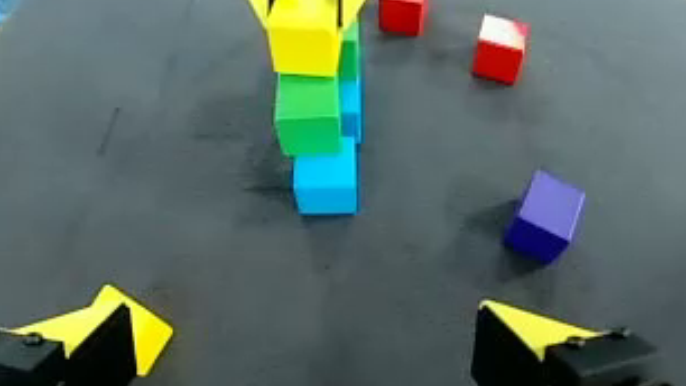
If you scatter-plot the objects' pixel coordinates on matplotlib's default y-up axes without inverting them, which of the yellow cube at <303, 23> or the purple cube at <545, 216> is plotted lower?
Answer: The yellow cube
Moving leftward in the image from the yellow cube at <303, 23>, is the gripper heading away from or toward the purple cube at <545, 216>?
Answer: Away from
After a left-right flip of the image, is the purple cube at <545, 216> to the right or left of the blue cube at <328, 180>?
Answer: Left
